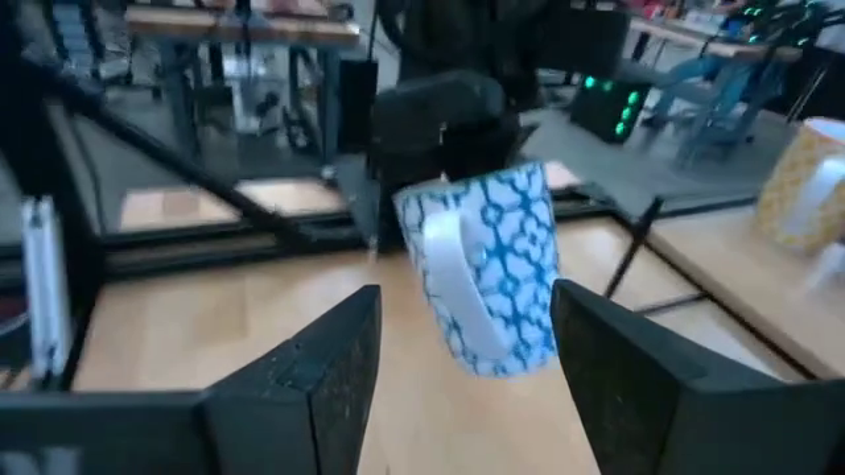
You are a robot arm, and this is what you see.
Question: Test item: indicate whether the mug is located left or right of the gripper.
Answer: Right

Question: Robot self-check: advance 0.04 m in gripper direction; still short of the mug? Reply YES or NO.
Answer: YES

